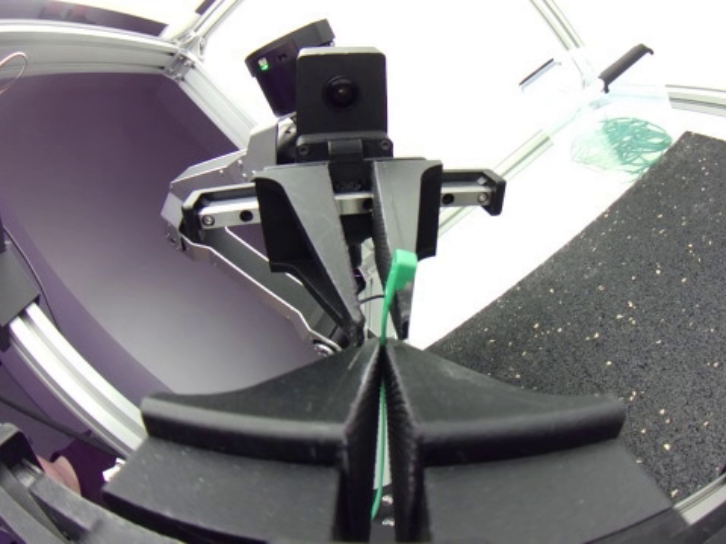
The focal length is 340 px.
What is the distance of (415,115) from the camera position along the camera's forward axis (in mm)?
711

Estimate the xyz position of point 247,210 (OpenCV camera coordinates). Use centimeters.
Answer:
(-5.5, -2.9, 15.6)

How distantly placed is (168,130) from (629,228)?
2.887 meters

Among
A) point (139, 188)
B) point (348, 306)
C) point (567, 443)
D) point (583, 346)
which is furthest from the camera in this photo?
point (139, 188)

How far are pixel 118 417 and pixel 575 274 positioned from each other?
1.571 feet

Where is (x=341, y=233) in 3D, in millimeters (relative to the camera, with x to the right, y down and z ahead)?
(-8, -13, 117)

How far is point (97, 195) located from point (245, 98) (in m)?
1.393

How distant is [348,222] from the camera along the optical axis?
0.177 meters

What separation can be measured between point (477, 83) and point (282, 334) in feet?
5.843

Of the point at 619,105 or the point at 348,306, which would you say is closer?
the point at 348,306

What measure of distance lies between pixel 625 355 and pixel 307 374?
1.039 feet

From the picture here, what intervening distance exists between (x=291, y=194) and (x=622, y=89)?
762 mm

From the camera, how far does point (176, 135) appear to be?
7.568 ft

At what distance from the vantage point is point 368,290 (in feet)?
2.573

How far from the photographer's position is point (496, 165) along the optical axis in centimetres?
73.5

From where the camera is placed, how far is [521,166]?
2.319 ft

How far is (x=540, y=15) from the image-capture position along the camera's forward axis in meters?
0.558

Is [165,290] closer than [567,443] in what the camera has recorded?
No

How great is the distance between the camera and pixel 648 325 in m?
0.243

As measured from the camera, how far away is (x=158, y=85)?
7.616 ft

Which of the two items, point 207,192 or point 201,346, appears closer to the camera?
point 207,192

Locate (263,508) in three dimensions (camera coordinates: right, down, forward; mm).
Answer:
(-12, 28, 32)

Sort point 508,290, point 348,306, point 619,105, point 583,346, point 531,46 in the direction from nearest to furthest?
point 348,306 < point 583,346 < point 508,290 < point 619,105 < point 531,46
